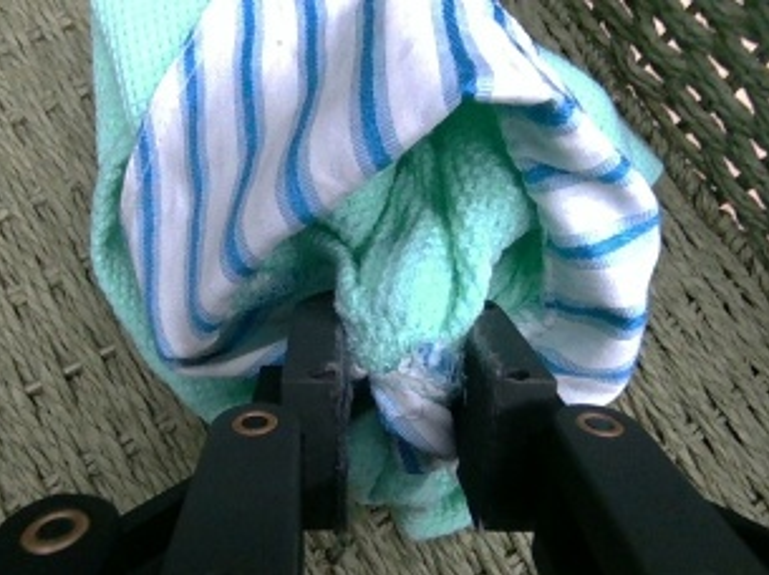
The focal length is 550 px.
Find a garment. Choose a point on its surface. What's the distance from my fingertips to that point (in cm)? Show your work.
Where the fingertips would meet: pixel (392, 339), depth: about 11.4 cm
Garment: pixel (361, 152), depth: about 7.8 cm
Forward = object depth - fingertip depth = 7.8 - 11.4 = -3.6 cm
Right of the fingertips: about -0.7 cm
Down from the fingertips: about -2.9 cm
Total distance = sqrt(forward^2 + right^2 + down^2) = sqrt((-3.6)^2 + (-0.7)^2 + (-2.9)^2) = 4.7 cm
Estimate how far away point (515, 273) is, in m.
0.108
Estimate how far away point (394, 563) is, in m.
0.145
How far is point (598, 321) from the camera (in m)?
0.095
